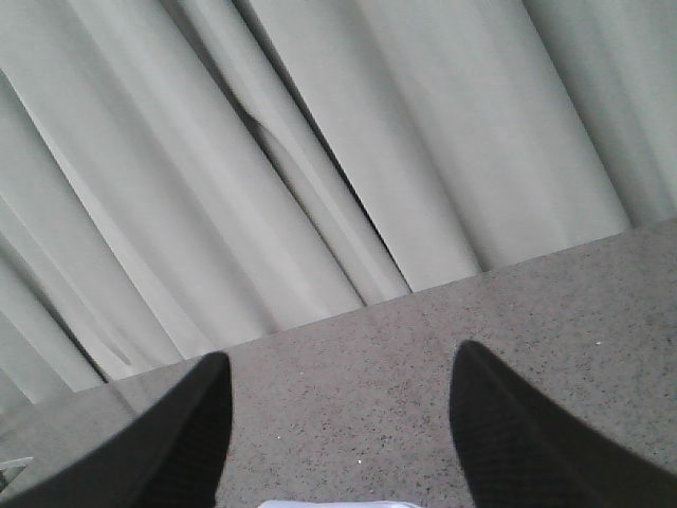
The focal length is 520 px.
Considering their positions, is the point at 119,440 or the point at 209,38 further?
the point at 209,38

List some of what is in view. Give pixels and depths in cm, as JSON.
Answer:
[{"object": "pale curtain", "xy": [318, 159], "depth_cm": 62.5}]

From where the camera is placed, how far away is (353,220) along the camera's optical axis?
2.128 feet

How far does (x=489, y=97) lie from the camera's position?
21.37 inches

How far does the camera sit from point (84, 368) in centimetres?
100.9

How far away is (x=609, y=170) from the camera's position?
1.791ft

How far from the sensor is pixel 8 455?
94.5 centimetres

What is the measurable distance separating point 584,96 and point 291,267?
0.416 metres

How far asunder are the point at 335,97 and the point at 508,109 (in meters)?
0.185

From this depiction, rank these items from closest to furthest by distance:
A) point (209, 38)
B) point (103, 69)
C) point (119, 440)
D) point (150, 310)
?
point (119, 440)
point (209, 38)
point (103, 69)
point (150, 310)

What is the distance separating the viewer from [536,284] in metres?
0.548

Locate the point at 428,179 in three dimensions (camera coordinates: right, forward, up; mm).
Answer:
(101, 605, 74)

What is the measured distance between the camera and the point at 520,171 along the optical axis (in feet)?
1.860

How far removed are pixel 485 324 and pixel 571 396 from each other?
14.3 cm

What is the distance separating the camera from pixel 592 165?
53.5 cm

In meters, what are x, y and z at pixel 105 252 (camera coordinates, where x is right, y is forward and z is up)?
(-0.381, 0.837, -0.015)

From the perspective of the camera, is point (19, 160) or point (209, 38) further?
point (19, 160)

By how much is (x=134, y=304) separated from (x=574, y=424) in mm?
886
